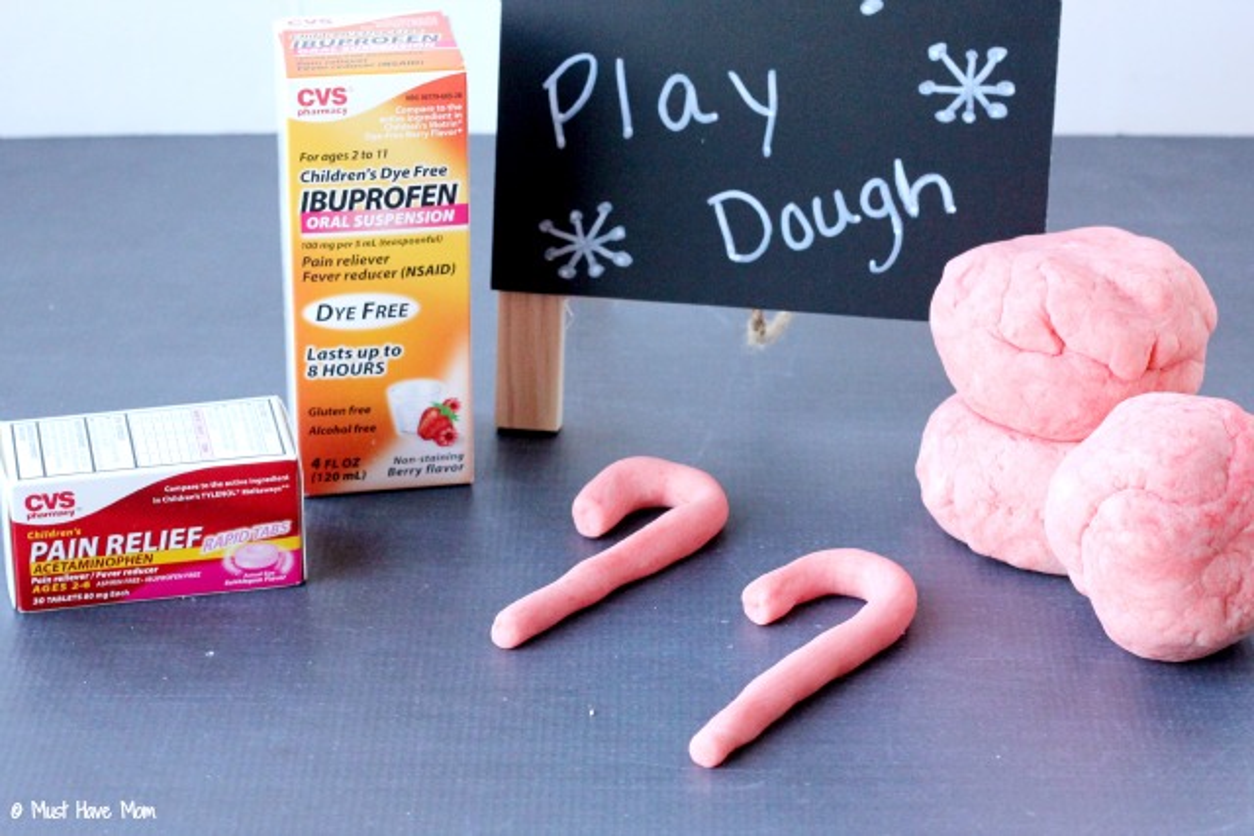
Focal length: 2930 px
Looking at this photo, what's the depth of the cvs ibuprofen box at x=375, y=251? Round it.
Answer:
around 88 cm
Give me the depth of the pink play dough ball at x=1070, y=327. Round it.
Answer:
around 84 cm
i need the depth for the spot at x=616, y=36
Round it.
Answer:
around 91 cm
